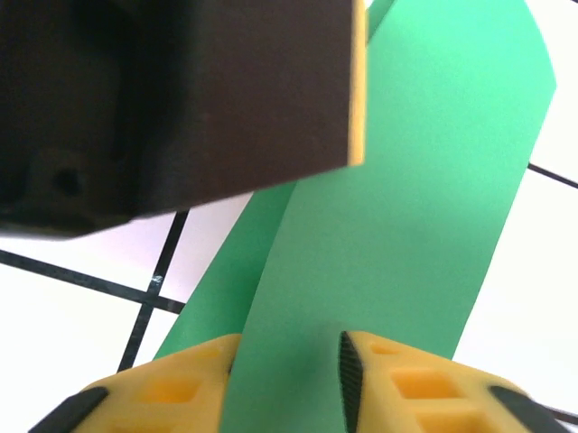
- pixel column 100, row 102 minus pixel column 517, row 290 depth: -10.4 cm
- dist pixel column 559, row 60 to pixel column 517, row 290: 11.7 cm
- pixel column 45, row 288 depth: 11.0 cm
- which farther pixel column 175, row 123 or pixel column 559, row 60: Pixel column 559, row 60
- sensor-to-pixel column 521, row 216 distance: 15.4 cm
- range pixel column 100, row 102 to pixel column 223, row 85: 1.5 cm
